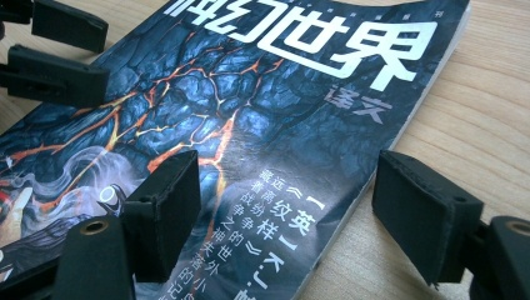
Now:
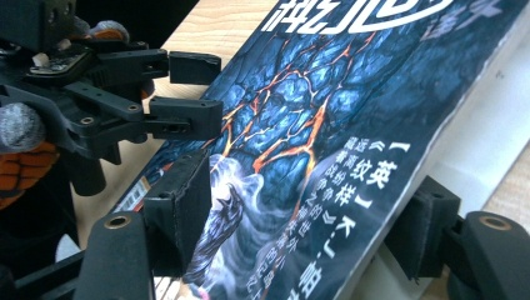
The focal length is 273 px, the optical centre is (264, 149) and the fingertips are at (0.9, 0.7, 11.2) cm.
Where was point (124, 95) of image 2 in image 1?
out of view
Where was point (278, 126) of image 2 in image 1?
[178, 127]
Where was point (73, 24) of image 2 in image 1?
out of view
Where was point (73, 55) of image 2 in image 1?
out of view
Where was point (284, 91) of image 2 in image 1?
[186, 88]
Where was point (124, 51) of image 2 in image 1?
out of view
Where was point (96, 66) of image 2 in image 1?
out of view
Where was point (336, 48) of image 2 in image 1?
[245, 58]
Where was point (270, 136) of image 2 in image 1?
[169, 137]
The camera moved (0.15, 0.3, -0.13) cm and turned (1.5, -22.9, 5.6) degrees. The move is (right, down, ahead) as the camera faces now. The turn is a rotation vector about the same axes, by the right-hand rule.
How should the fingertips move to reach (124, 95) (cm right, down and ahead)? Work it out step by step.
Match in image 1: out of view, so can't triangulate
Estimated depth ≈ 21.1 cm
Right of the camera = (x - centre x) × depth / focal length = (124 - 264) × 21.1 / 273 = -10.8 cm
Down from the camera = (y - centre y) × depth / focal length = (95 - 149) × 21.1 / 273 = -4.2 cm
From the fingertips = (right, down, depth) - fingertips = (-10.8, -4.2, 21.1) - (0.9, 0.7, 11.2) = (-11.7, -4.9, 9.9) cm
Between the fingers? no
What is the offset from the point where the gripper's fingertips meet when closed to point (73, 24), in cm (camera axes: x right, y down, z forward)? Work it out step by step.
Match in image 1: out of view, so can't triangulate
Estimated depth ≈ 17.1 cm
Right of the camera ≈ -12.1 cm
Down from the camera ≈ -8.0 cm
From the fingertips = (right, down, depth) - fingertips = (-12.1, -8.0, 17.1) - (0.9, 0.7, 11.2) = (-13.0, -8.7, 5.9) cm
Between the fingers? no
